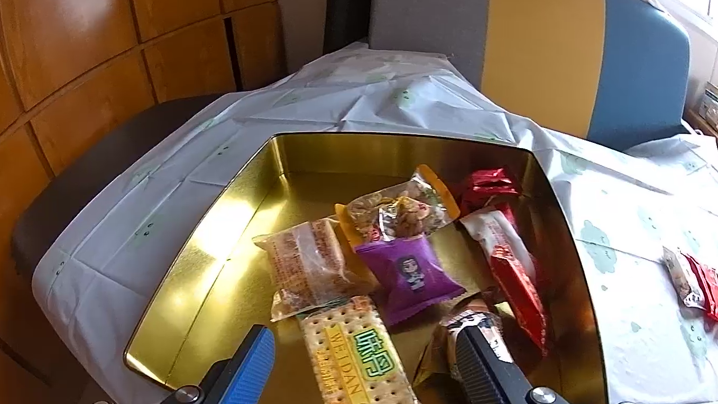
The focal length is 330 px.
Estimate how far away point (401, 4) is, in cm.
82.3
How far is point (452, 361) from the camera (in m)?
0.16
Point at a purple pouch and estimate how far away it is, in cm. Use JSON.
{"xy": [411, 276], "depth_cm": 20.9}
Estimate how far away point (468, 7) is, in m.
0.76
